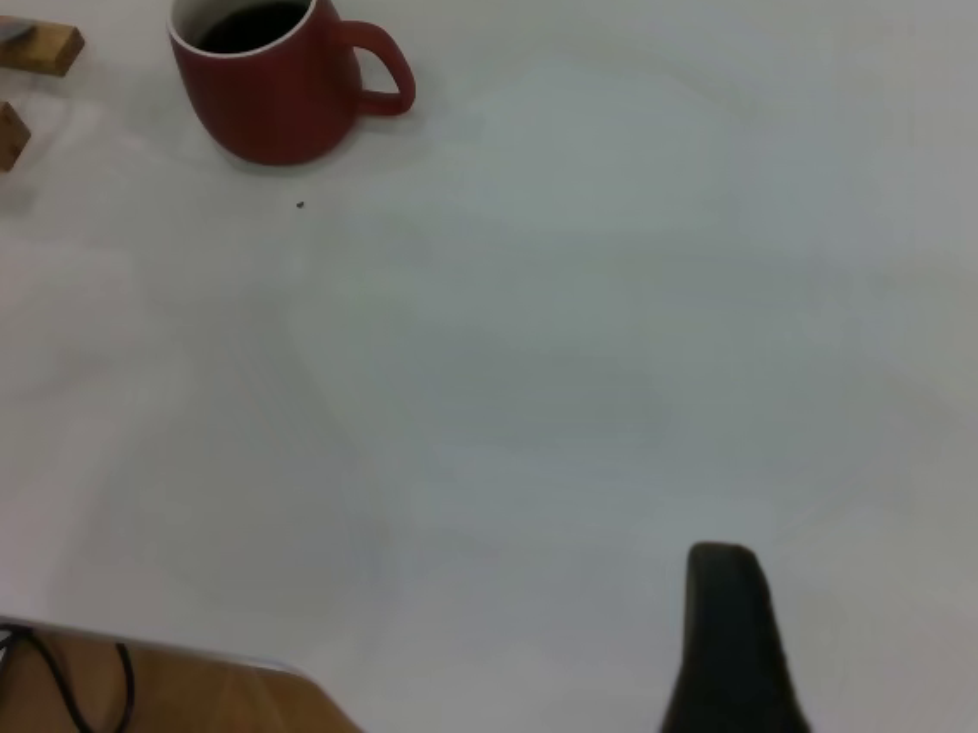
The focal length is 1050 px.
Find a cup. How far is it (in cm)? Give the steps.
Position in the image: (268, 76)
Edges: (190, 99), (341, 19)
Apparent size = √((341 − 190)² + (99 − 19)²) = 171 px
Physical size ≈ 9.2 cm
Depth = focal length × physical size / apparent size = 1050 × 9.2 / 171 = 56.5 cm
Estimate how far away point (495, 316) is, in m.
0.552
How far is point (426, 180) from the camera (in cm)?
59.9
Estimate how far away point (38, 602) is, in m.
0.484
